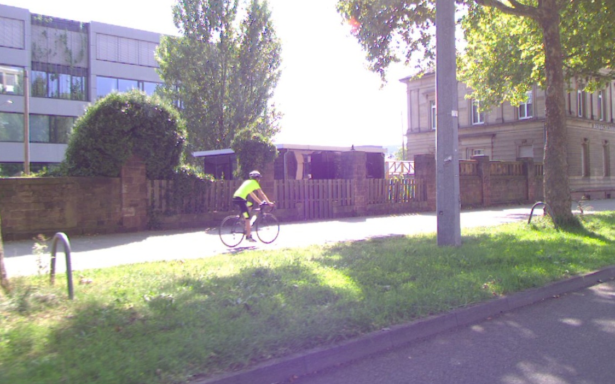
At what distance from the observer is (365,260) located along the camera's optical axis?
8.63 m

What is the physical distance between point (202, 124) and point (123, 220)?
51.3ft

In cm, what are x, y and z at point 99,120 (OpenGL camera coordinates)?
(-576, 190, -1492)

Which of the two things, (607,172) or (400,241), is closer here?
(400,241)

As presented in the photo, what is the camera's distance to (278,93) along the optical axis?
3324cm

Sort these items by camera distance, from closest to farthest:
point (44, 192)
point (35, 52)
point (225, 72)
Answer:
1. point (44, 192)
2. point (225, 72)
3. point (35, 52)

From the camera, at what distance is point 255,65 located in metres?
33.7

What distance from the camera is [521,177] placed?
30444 mm

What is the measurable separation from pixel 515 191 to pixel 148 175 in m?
21.2

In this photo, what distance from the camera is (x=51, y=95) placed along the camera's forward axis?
46.5 m

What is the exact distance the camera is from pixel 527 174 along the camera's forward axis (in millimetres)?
30679

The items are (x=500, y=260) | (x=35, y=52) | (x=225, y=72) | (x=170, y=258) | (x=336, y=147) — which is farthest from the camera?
(x=35, y=52)

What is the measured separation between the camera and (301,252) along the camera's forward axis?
10.1 metres

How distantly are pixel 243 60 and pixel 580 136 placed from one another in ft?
73.1

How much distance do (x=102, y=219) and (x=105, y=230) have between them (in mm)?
309

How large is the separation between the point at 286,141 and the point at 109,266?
12.8m

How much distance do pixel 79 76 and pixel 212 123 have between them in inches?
943

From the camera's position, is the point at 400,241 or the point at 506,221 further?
the point at 506,221

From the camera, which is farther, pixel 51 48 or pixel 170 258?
pixel 51 48

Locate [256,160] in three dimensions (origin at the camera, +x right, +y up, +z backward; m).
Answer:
(-1.74, 1.05, -18.45)

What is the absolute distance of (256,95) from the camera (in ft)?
98.5

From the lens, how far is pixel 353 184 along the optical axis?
2150cm

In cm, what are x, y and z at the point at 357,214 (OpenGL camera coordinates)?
(192, -86, -2129)
